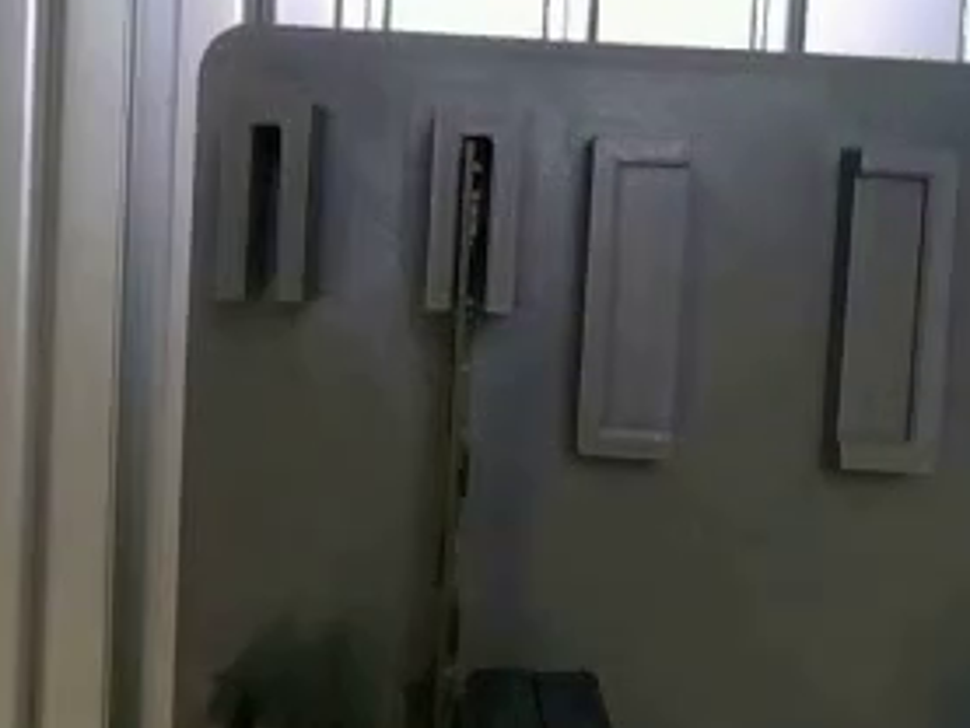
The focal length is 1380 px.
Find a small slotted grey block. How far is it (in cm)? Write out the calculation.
Position in the image: (635, 183)
Edges: (625, 456), (642, 141)
Apparent span = sqrt((642 - 625)^2 + (456 - 141)^2) = 315 px
Actual span ≈ 5.6 cm
Depth = focal length * actual span / apparent span = 1380 * 5.6 / 315 = 24.5 cm
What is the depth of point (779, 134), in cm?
25.5
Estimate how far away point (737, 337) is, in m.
0.257
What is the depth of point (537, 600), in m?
0.260
